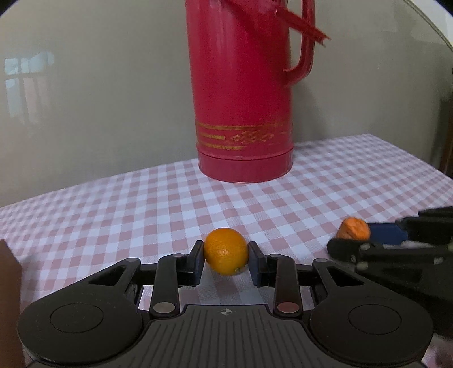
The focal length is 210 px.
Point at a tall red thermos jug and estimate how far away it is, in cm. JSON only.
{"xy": [243, 76], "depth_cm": 22.1}
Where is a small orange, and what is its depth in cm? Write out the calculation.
Pixel: (225, 247)
Edges: (226, 228), (226, 275)
Size in pixels = 275 - 228 = 47 px
Physical size ≈ 3.3 cm
Distance = focal length · physical size / size in pixels = 210 · 3.3 / 47 = 14.7 cm
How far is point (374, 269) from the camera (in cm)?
9.3
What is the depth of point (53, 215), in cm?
24.7
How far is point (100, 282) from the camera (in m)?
0.075
